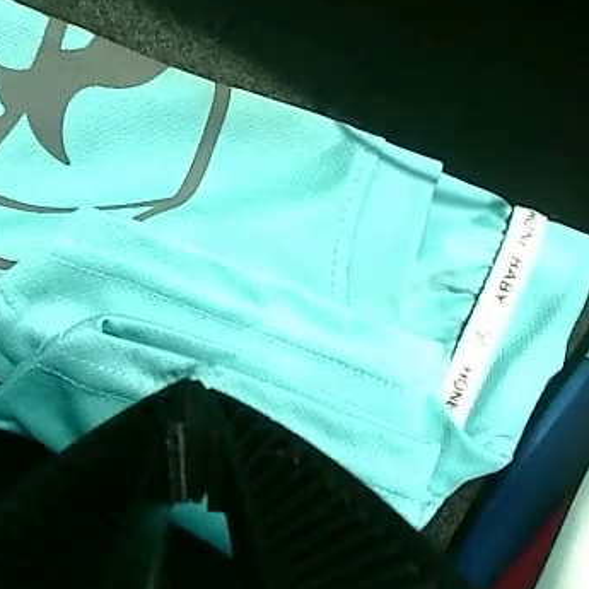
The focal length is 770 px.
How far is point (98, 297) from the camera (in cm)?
21.5
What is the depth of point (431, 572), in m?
0.089
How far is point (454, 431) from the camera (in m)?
0.226
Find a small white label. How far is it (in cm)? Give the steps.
Location: (492, 311)
Edges: (449, 415), (534, 211)
Span in the image = sqrt((534 - 449)**2 + (415 - 211)**2) = 221 px
Physical span ~ 6.8 cm
Depth = focal length * physical span / span in the image = 770 * 6.8 / 221 = 23.7 cm
